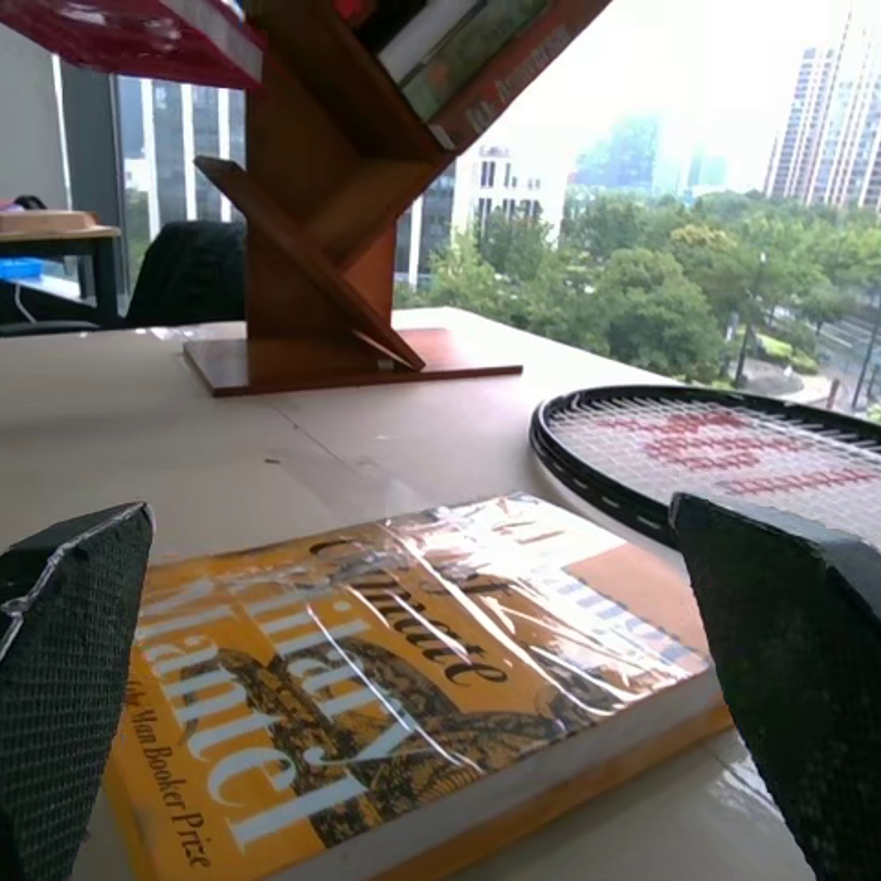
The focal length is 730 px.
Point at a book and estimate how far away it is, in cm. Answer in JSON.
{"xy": [496, 83], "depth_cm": 52.2}
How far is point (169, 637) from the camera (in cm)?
23.8
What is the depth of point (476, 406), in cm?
55.0
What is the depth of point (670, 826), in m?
0.200
